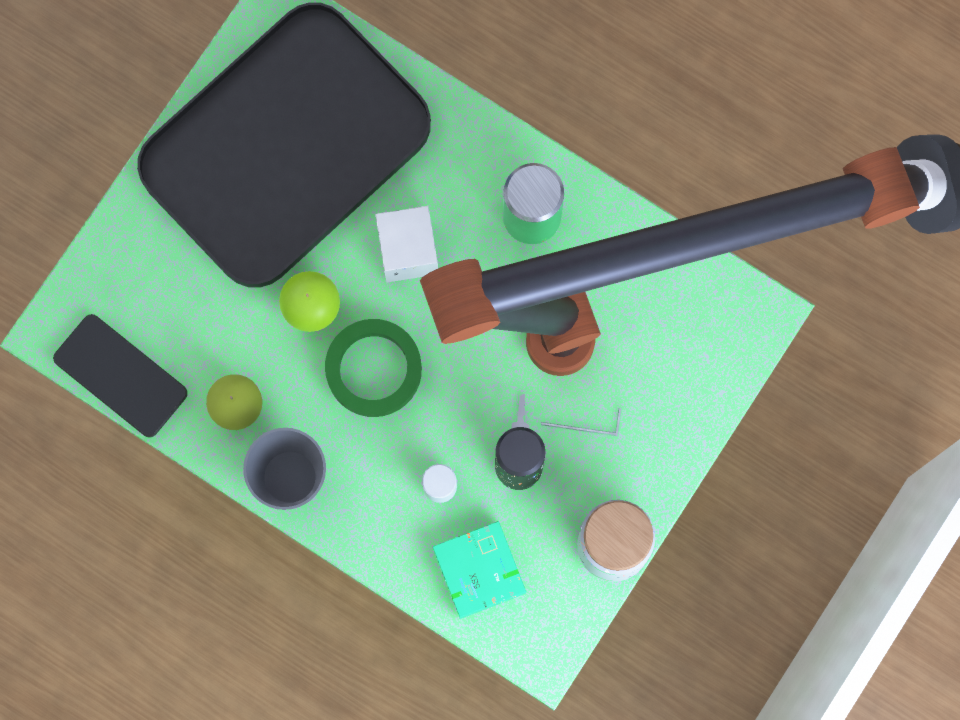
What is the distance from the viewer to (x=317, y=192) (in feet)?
9.55

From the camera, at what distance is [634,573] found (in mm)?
2802

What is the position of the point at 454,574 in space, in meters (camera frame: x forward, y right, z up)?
(2.814, -0.028, -0.235)

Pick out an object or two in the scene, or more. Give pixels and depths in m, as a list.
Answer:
- tray (284,144): 2.921 m

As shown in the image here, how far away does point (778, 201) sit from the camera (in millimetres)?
2520

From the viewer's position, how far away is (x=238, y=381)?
282.8 cm

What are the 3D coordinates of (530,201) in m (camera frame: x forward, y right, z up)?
(2.788, 0.055, 0.172)

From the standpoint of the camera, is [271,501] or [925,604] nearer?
[271,501]

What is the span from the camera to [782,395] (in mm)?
3505

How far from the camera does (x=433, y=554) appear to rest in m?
2.85

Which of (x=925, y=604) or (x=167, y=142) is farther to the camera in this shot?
(x=925, y=604)

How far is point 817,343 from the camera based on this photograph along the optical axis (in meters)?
3.52

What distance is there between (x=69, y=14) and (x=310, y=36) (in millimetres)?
765

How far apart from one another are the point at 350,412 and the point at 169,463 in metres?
0.68

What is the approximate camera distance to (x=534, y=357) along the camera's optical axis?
9.352 ft

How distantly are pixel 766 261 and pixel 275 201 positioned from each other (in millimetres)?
886

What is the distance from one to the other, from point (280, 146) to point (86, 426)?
73.6 centimetres

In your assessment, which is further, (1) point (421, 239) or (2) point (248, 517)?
(2) point (248, 517)
